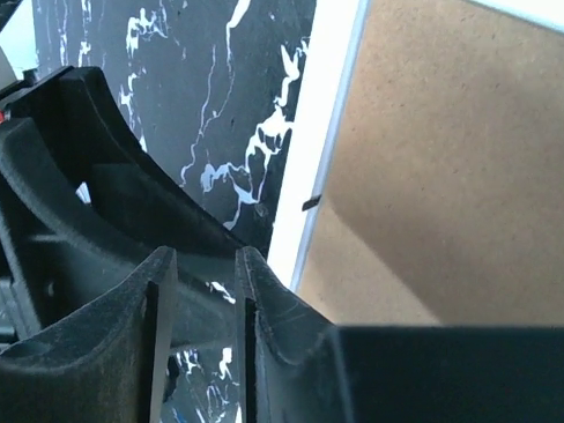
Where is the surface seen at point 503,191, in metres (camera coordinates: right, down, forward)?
(0.049, -0.005, 0.117)

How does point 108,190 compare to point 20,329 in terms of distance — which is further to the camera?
point 108,190

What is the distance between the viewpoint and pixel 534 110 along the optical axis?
107 millimetres

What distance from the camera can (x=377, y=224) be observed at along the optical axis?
0.152 m

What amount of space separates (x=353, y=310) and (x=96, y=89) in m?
0.135

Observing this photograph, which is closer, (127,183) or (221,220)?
(127,183)

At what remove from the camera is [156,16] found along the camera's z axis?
25.7 cm

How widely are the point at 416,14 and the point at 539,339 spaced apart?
0.104m

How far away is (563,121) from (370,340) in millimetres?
88

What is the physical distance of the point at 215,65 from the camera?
223 mm

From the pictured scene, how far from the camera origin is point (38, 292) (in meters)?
0.172

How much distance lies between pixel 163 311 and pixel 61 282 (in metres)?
0.077

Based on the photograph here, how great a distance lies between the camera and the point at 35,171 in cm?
15.5

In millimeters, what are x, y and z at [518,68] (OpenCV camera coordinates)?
(48, -29, 107)

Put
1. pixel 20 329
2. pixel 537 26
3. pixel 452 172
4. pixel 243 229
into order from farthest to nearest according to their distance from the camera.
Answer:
pixel 243 229 > pixel 20 329 > pixel 452 172 > pixel 537 26

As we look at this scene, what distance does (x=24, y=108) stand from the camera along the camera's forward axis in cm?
17.3

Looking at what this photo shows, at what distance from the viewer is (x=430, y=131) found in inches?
5.05

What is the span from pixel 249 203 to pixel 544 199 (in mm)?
140

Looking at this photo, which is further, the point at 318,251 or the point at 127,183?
the point at 127,183

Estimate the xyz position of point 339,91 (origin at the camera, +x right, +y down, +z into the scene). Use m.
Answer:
(0.016, -0.034, 0.145)

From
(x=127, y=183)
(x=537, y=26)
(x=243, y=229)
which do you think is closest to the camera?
(x=537, y=26)

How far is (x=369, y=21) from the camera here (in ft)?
0.438

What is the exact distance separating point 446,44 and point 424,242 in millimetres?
51
